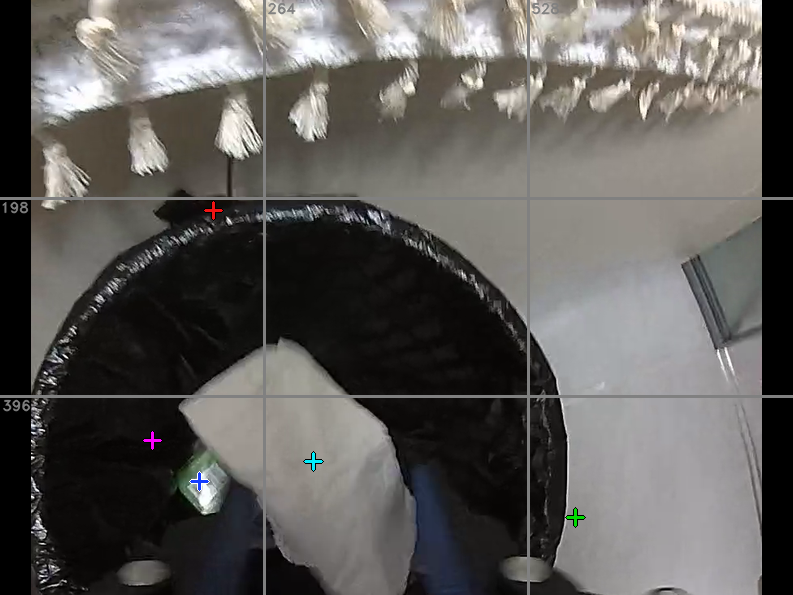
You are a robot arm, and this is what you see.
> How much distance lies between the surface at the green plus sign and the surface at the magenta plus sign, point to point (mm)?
896
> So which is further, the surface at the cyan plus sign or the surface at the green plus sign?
surface at the green plus sign
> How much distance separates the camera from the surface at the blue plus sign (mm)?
377
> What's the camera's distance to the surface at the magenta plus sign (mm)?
320
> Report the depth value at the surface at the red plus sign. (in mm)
238
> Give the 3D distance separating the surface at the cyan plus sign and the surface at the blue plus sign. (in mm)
325
